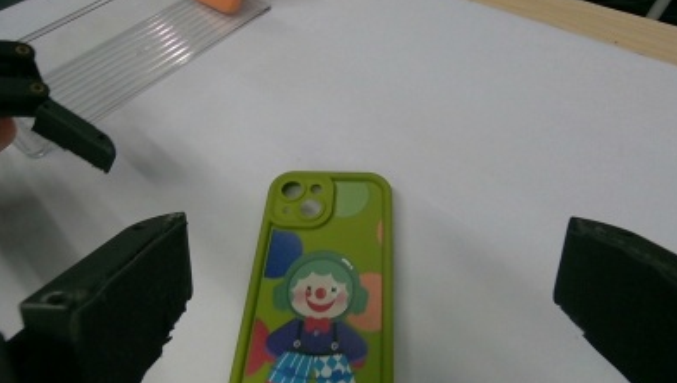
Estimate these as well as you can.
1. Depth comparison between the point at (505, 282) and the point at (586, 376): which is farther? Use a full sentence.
Of the point at (505, 282) and the point at (586, 376), the one sitting further away is the point at (505, 282).
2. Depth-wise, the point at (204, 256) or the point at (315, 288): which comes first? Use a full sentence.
Of the two, the point at (204, 256) and the point at (315, 288), the one nearest the camera is the point at (315, 288).
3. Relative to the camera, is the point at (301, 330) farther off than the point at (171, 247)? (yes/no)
Yes.
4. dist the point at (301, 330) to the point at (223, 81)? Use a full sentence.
Going straight from the point at (301, 330) to the point at (223, 81) covers 224 mm.
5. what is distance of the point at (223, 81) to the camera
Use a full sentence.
The scene depth at the point at (223, 81) is 316 mm.
